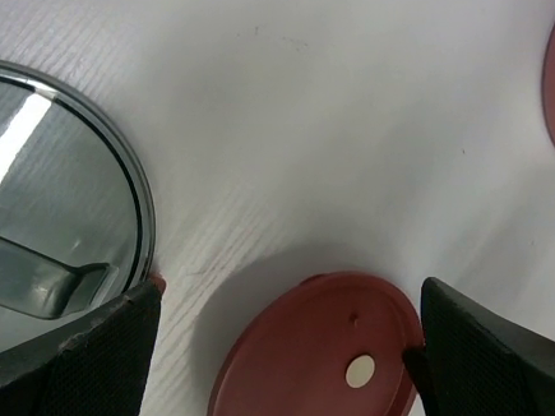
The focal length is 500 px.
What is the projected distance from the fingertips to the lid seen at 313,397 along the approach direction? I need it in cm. approximately 3.0 cm
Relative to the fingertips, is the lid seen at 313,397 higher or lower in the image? lower
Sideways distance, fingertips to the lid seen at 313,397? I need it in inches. right 0.6 in
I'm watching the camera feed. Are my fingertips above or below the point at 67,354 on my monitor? above
